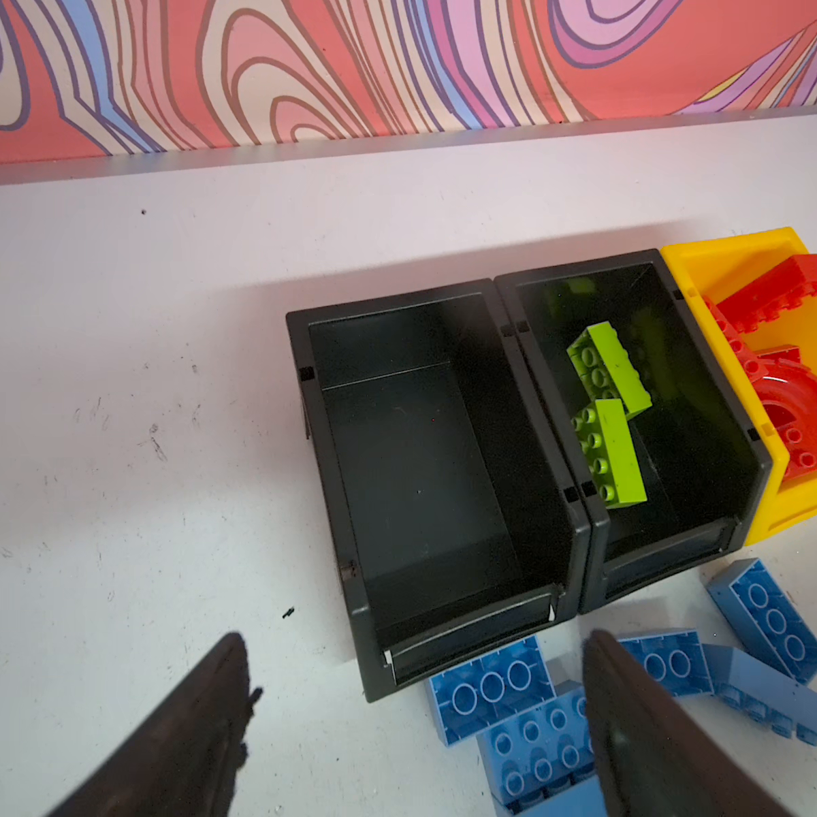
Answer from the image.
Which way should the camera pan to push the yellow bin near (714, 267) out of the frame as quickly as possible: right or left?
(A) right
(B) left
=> B
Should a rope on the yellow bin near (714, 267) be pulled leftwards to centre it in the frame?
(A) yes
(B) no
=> A
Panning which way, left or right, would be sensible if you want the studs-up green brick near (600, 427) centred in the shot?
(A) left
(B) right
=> B
